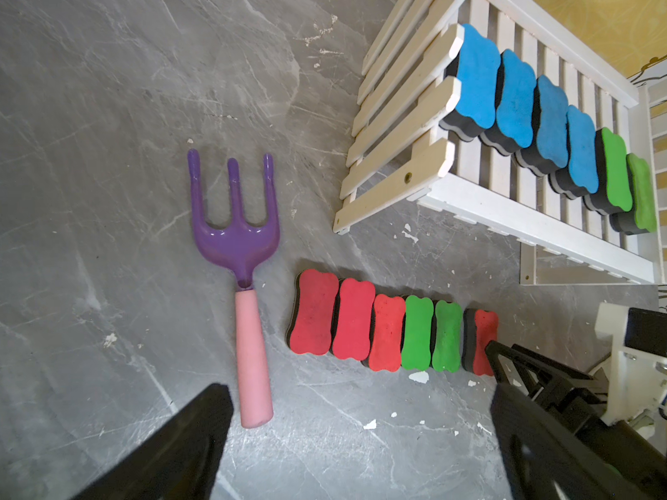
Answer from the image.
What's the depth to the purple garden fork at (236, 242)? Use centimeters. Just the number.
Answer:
25.7
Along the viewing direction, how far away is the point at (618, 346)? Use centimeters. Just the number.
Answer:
20.5
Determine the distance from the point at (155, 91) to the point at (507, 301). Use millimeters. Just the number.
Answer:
458
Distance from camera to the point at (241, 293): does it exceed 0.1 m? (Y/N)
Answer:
Y
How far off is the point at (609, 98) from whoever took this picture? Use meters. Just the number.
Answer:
0.281
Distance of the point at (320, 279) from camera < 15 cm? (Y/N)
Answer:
N
